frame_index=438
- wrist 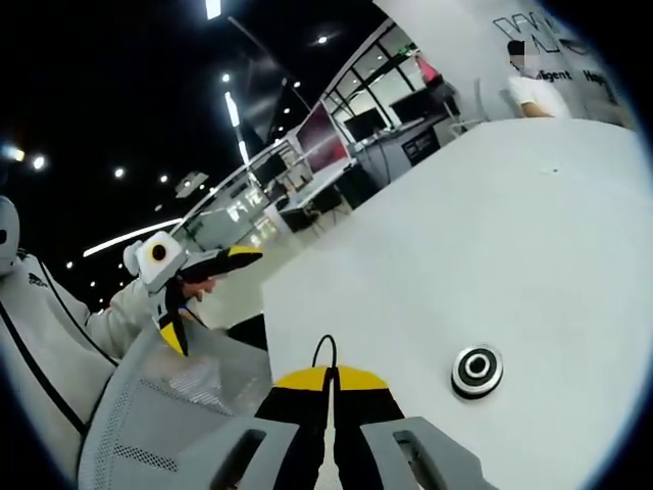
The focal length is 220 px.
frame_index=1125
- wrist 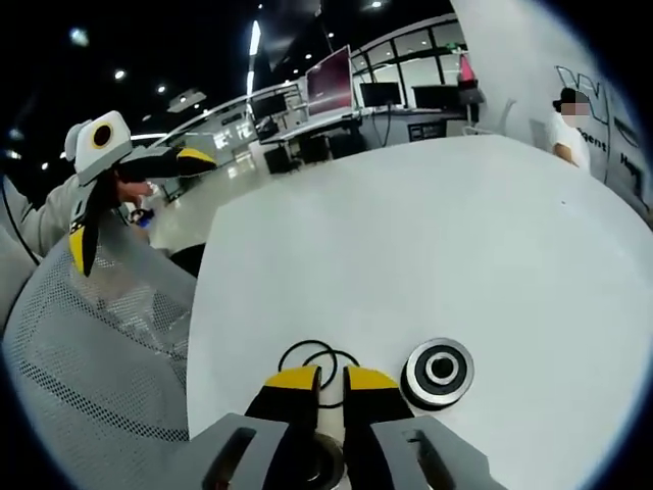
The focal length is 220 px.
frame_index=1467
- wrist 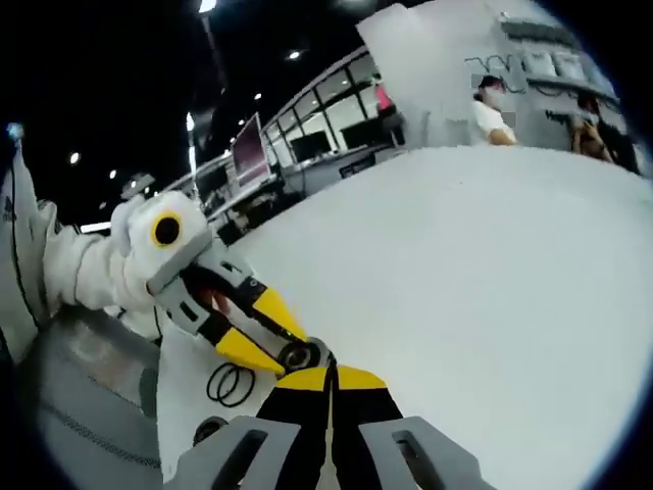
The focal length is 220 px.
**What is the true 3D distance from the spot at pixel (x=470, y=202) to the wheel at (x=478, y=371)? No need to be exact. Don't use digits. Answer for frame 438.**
thirty centimetres

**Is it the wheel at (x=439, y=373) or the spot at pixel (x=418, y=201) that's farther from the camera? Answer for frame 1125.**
the spot at pixel (x=418, y=201)

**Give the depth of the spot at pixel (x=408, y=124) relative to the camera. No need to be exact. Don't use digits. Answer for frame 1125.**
one hundred fifty-nine centimetres

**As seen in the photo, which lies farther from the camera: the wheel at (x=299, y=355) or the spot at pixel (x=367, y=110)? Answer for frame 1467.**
the spot at pixel (x=367, y=110)

